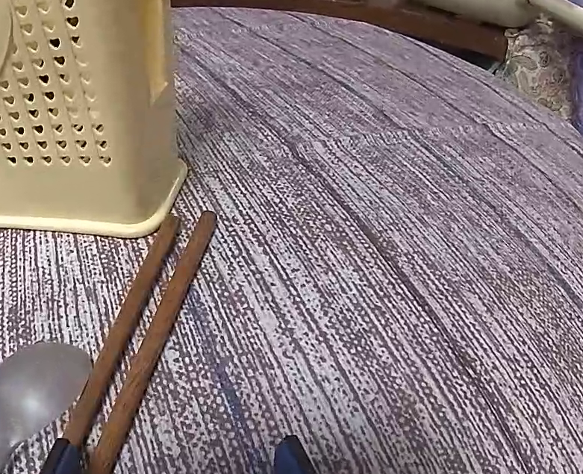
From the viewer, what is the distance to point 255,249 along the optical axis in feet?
0.604

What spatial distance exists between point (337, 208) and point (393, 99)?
0.502 feet

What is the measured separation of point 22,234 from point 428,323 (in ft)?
0.579

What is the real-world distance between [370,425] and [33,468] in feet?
0.336

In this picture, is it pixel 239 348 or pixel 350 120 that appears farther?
pixel 350 120

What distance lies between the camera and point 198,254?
17.7 centimetres

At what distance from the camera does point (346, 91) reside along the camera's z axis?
1.057ft

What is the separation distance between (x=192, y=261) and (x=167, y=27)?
3.90 inches

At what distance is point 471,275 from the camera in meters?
0.187

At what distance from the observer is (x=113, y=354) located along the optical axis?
0.450 feet

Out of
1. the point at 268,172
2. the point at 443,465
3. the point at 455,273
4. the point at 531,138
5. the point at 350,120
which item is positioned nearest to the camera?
the point at 443,465

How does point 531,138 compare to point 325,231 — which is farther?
point 531,138

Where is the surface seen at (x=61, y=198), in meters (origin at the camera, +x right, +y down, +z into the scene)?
(-0.095, -0.019, 0.176)

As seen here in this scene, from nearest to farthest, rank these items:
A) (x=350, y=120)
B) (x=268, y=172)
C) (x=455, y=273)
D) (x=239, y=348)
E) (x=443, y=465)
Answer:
(x=443, y=465) < (x=239, y=348) < (x=455, y=273) < (x=268, y=172) < (x=350, y=120)

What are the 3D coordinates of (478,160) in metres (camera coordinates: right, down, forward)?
(0.117, -0.051, 0.268)

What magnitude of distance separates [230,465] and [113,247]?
105 mm

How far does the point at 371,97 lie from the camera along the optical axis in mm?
318

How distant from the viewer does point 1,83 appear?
13.9 cm

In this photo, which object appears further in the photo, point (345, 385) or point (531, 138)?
point (531, 138)

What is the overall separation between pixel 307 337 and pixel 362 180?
0.105m

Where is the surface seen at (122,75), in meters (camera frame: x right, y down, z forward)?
(-0.054, -0.057, 0.143)

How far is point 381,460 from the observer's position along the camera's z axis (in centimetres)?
12.2

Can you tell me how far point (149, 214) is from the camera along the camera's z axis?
0.187m
